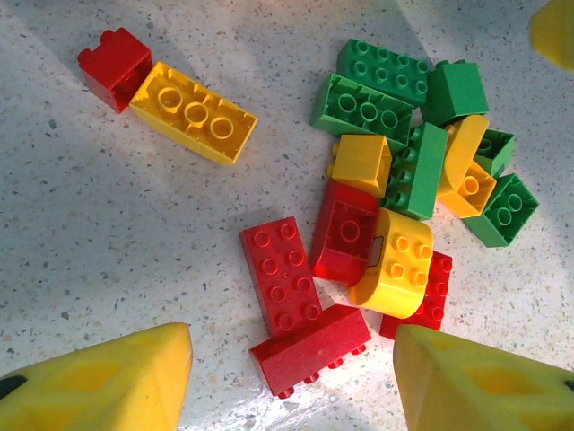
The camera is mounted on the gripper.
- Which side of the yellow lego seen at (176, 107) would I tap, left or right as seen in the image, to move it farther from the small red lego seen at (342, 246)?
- right
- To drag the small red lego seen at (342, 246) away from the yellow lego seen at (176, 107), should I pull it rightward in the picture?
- yes
